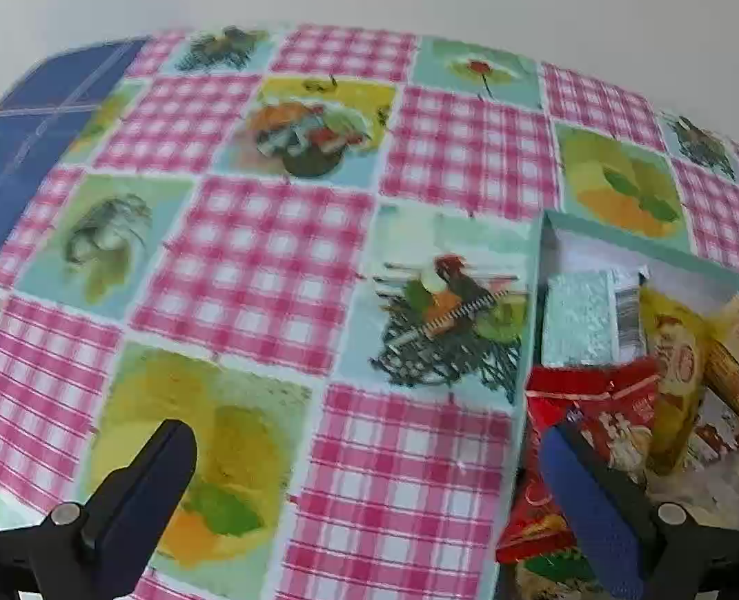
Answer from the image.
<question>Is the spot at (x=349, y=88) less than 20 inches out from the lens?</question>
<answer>yes</answer>
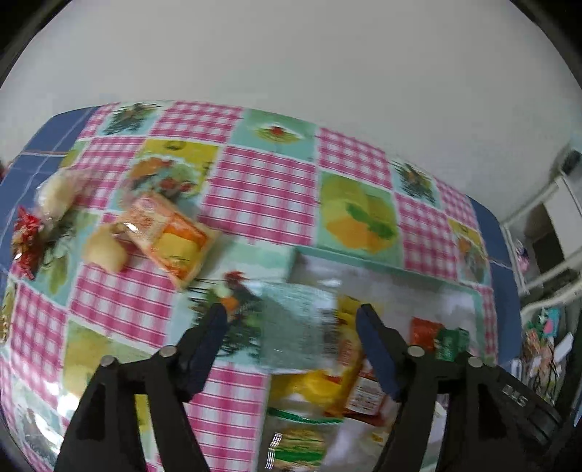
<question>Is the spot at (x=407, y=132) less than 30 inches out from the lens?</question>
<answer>yes</answer>
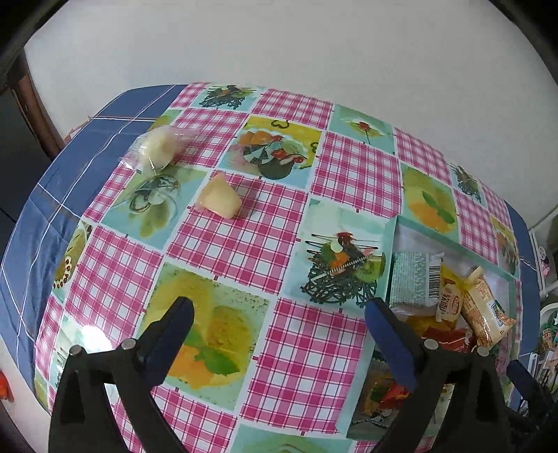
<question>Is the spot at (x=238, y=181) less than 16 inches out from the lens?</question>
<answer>yes</answer>
